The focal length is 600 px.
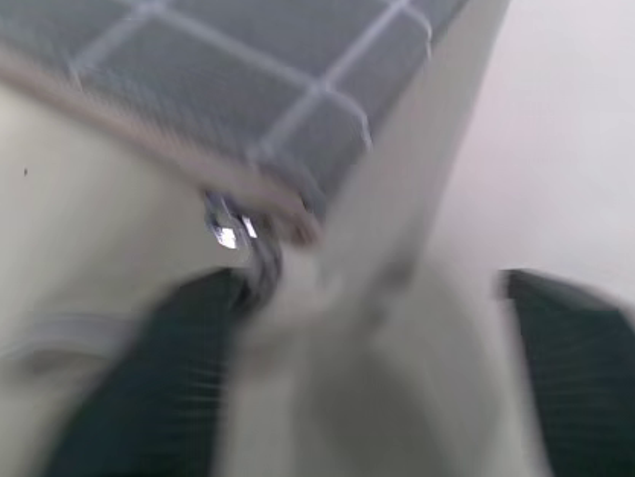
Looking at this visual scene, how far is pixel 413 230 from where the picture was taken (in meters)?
0.136

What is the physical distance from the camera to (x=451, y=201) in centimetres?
14.0

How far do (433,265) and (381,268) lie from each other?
0.037 ft

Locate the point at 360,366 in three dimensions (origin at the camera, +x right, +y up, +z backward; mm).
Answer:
(8, -25, -119)

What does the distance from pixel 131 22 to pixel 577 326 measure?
9.1cm

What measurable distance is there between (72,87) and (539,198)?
0.101m

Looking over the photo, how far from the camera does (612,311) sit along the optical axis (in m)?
0.081

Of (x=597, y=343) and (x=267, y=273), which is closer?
(x=597, y=343)

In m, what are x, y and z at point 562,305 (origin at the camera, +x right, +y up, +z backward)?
(0.034, -0.009, -0.083)

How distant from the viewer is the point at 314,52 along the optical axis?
0.359 feet

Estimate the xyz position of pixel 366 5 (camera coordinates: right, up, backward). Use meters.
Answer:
(0.010, 0.049, -0.125)

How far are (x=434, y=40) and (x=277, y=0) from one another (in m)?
0.037

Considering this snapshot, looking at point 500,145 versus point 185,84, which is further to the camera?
point 500,145

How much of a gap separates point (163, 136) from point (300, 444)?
0.061 metres

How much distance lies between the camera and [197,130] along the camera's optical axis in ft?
0.303

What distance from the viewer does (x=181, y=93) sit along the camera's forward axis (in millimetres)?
97

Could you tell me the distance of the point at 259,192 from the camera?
3.57 inches

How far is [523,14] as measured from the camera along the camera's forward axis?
172 millimetres

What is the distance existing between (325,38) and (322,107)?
0.80 inches

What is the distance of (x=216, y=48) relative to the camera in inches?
4.19
